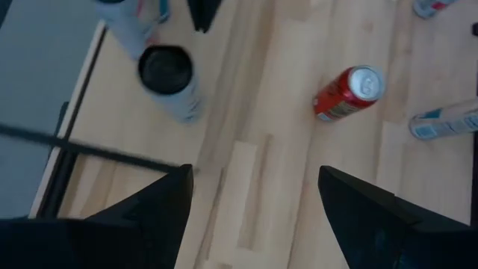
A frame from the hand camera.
Set the gripper width for the can near (352, 93): how wide is it?
(A) 0.060 m
(B) 0.043 m
(C) 0.085 m
(A)
Give me the longest visible dimension of the can near (352, 93).
(A) 0.080 m
(B) 0.179 m
(C) 0.120 m
(D) 0.268 m
(C)
What's the camera's distance to the can near (352, 93)?
(A) 0.340 m
(B) 1.342 m
(C) 2.666 m
(D) 0.675 m
(A)
